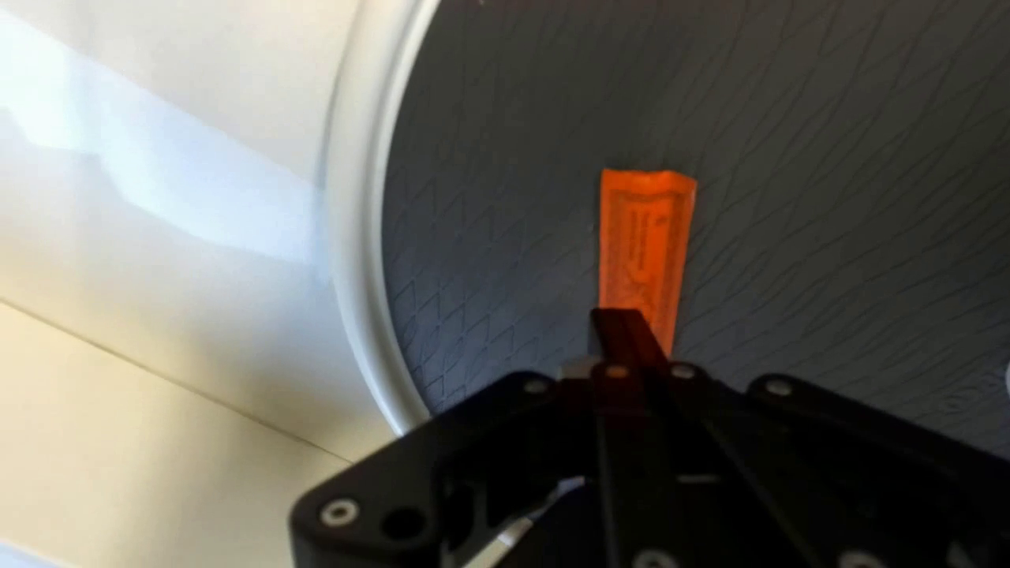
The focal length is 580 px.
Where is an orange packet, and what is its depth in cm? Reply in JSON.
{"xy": [647, 198], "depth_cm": 16.5}
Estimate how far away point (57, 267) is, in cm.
28.5
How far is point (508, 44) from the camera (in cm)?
15.3
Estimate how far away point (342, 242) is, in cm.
20.3
